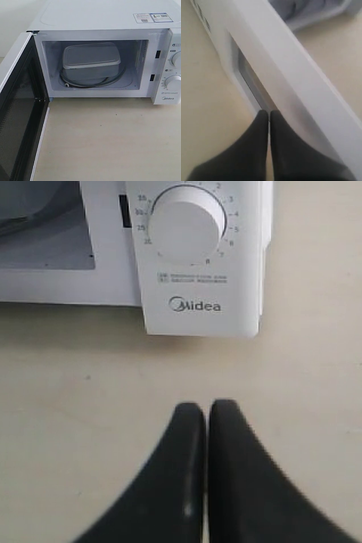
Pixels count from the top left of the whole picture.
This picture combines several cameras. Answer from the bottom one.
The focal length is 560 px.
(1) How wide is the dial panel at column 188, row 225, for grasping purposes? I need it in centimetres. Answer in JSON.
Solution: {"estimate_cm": 4.5}
